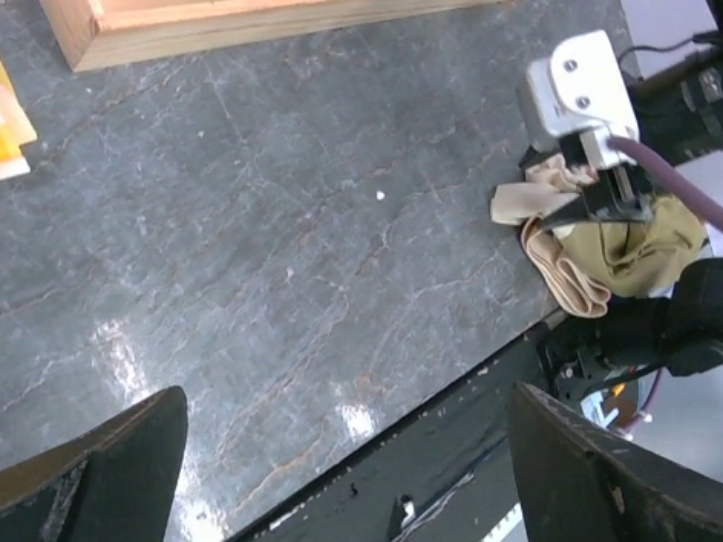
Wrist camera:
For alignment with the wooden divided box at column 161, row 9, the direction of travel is left.
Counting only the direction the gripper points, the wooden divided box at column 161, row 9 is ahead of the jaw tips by 21.6 cm.
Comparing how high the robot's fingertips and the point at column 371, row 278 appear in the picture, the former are lower.
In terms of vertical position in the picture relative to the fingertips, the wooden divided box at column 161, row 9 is further up.
